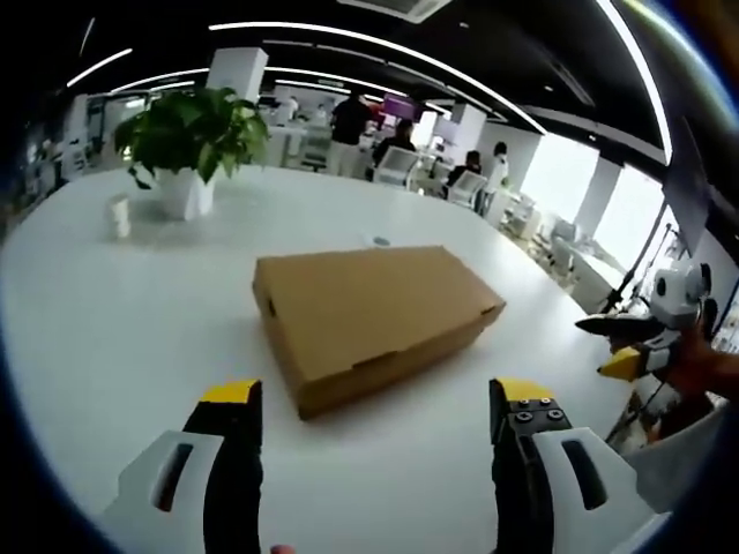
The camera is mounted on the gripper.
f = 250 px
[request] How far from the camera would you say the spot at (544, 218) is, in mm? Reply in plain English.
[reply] From where the picture was taken, the spot at (544, 218) is about 4057 mm away.
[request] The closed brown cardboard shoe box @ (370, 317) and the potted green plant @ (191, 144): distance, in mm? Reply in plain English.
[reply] A straight line from the closed brown cardboard shoe box @ (370, 317) to the potted green plant @ (191, 144) would be 449 mm long.
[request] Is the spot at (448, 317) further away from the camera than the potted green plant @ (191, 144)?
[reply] No
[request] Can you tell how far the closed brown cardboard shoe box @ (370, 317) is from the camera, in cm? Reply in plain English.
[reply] In this image, the depth of the closed brown cardboard shoe box @ (370, 317) is roughly 22.4 cm.
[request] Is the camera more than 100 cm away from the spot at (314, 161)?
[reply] Yes
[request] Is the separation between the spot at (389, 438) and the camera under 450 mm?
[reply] Yes
